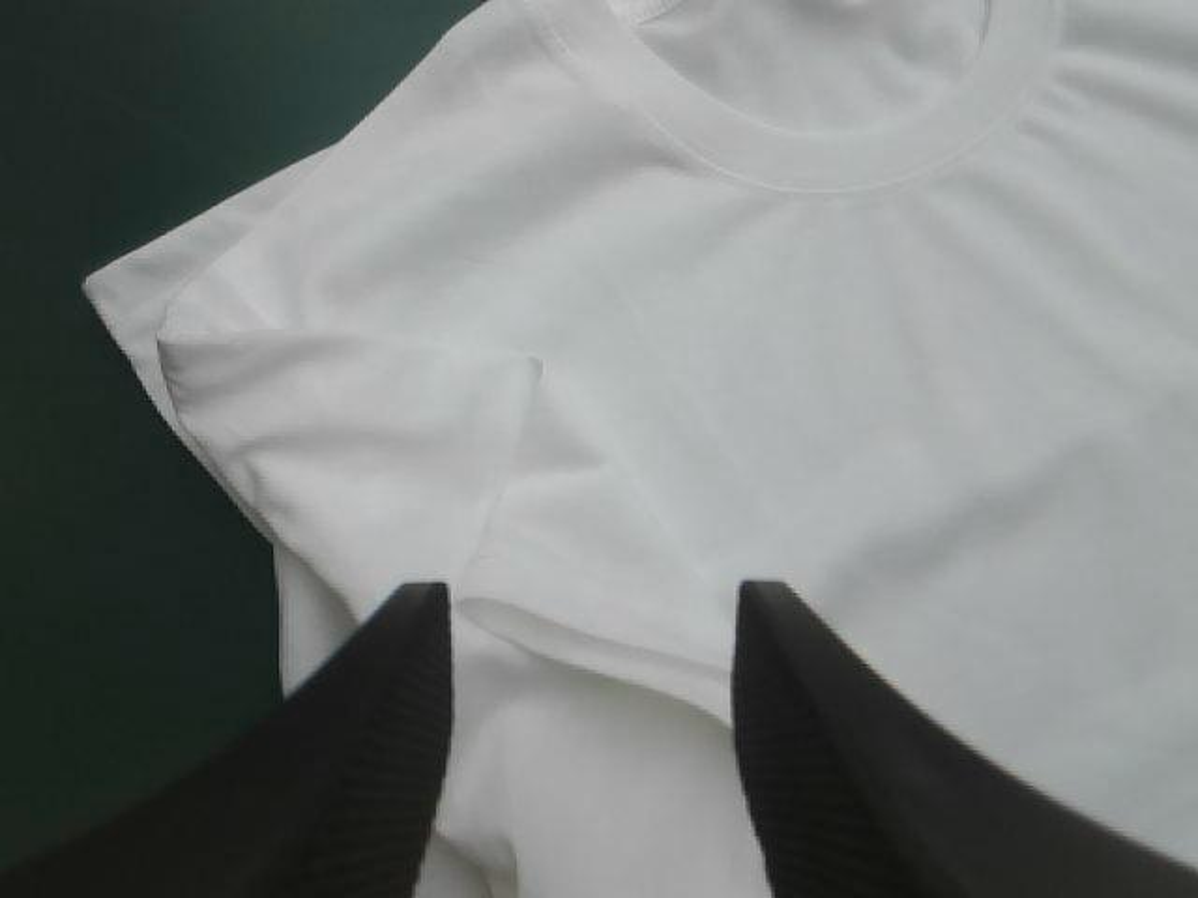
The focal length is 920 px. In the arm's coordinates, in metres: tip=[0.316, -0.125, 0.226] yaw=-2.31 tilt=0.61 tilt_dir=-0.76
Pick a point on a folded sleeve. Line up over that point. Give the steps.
Folded sleeve: at (356, 451)
Going straight down, the gripper lands at: (592, 640)
Error right in the image ~ -0.067 m
Error up in the image ~ 0.055 m
Image right, in the arm's axes = (cos(yaw), sin(yaw)) = (cos(-2.31), sin(-2.31)) = (-0.674, -0.739)
Image up, in the arm's axes = (-sin(yaw), cos(yaw)) = (0.739, -0.674)
Move = error right * image right + error up * image up = -0.067 * (-0.674, -0.739) + 0.055 * (0.739, -0.674) = (0.086, 0.012) m
New position = tip + move = (0.316, -0.125) + (0.086, 0.012) = (0.402, -0.113) m
Length of the move = sqrt(0.086**2 + 0.012**2) = 0.087 m
Lined up already (within 0.02 m)? 0.087 >= 0.02, so no
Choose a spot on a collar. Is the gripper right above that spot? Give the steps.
Collar: at (845, 159)
Going straight down, the gripper lands at: (592, 640)
Error right in the image ~ 0.085 m
Error up in the image ~ 0.148 m
Image right, in the arm's axes = (cos(yaw), sin(yaw)) = (cos(-2.31), sin(-2.31)) = (-0.674, -0.739)
Image up, in the arm's axes = (-sin(yaw), cos(yaw)) = (0.739, -0.674)
Move = error right * image right + error up * image up = 0.085 * (-0.674, -0.739) + 0.148 * (0.739, -0.674) = (0.052, -0.163) m
New position = tip + move = (0.316, -0.125) + (0.052, -0.163) = (0.368, -0.288) m
Length of the move = sqrt(0.052**2 + (-0.163)**2) = 0.171 m
Lined up (within 0.02 m)? 0.171 >= 0.02, so no
